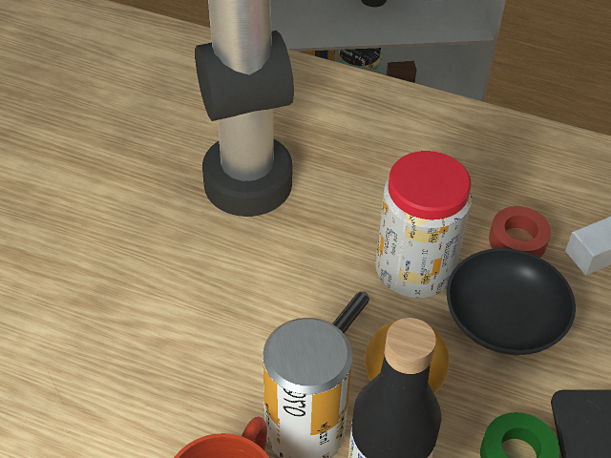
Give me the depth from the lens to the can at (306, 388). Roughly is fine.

Looking through the camera, the can at (306, 388) is about 27 inches away.

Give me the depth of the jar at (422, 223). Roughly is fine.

Looking through the camera, the jar at (422, 223) is about 32 inches away.

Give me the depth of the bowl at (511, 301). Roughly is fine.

Looking through the camera, the bowl at (511, 301) is about 35 inches away.

